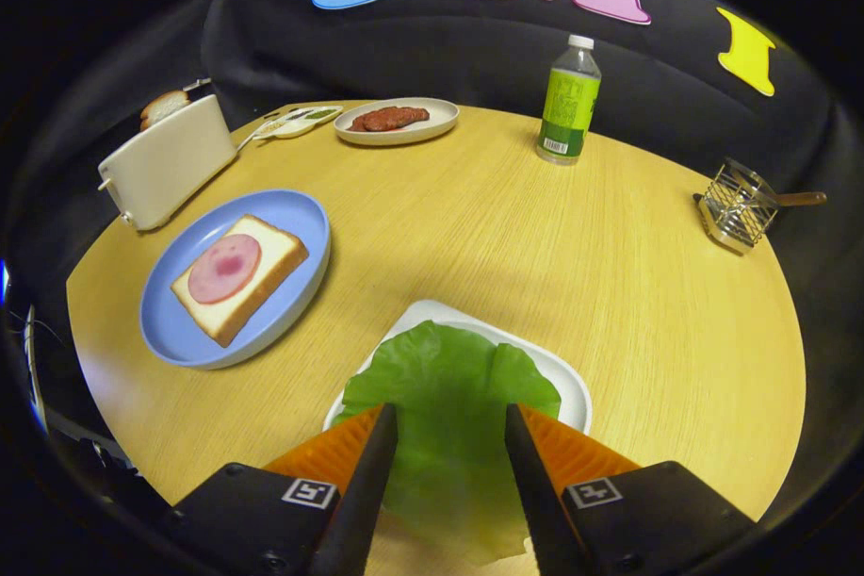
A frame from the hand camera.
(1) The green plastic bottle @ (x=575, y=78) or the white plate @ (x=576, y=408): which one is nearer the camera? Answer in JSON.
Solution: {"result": "white plate"}
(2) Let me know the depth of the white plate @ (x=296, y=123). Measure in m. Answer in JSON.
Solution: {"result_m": 0.436}
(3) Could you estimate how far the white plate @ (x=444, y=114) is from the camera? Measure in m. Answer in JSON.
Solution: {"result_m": 0.447}
